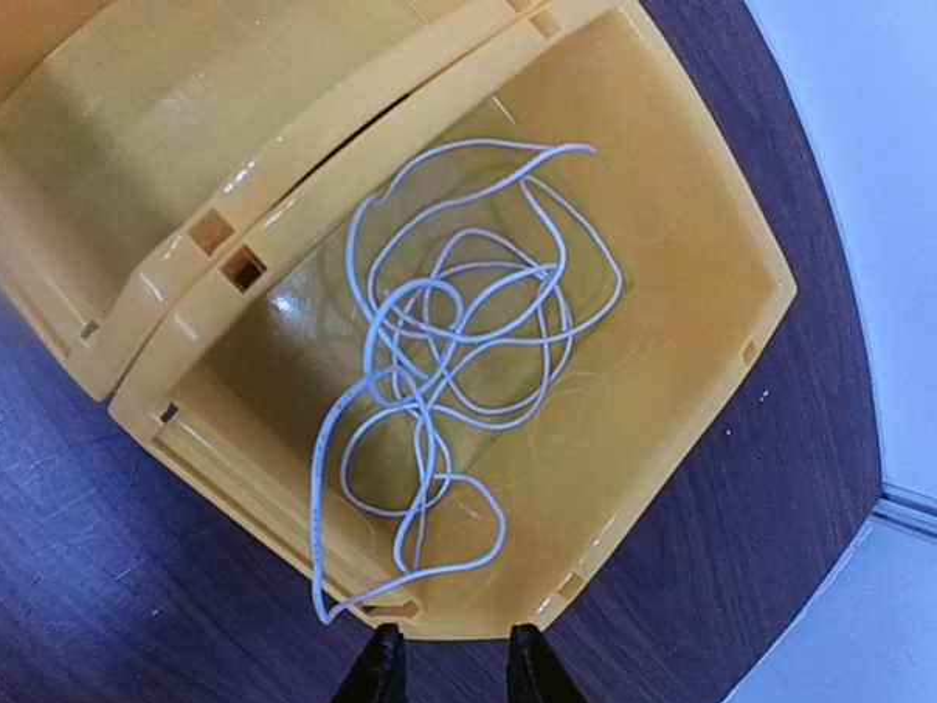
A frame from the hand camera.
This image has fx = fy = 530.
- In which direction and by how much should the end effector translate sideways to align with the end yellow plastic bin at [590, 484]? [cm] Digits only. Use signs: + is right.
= 4
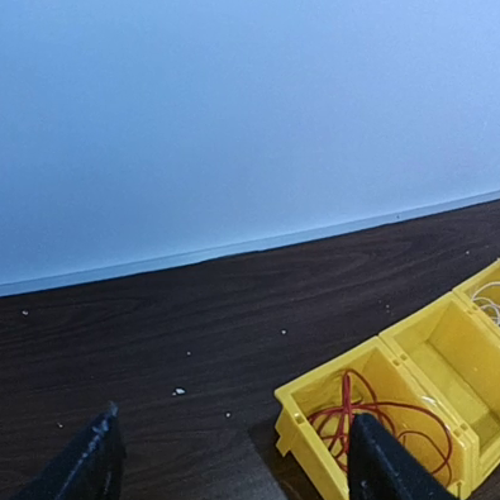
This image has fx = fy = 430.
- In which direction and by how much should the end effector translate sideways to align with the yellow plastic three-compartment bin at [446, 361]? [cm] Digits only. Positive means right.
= 25
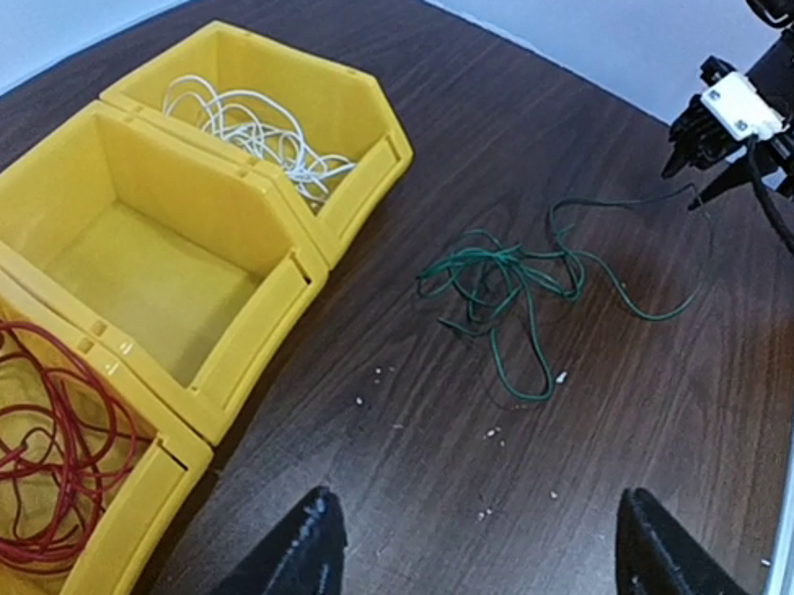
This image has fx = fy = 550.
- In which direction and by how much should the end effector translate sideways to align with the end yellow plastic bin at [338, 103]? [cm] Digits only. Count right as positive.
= -10
